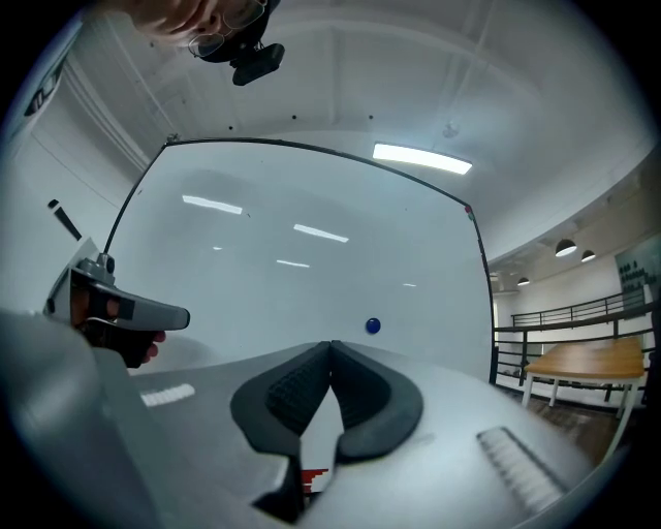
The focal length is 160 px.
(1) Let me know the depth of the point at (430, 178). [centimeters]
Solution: 205.5
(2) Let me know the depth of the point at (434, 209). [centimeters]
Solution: 43.6
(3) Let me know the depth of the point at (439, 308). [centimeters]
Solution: 33.7
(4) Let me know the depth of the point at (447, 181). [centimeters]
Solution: 206.3
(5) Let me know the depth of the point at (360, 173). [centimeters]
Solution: 39.9
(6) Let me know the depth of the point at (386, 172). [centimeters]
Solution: 42.9
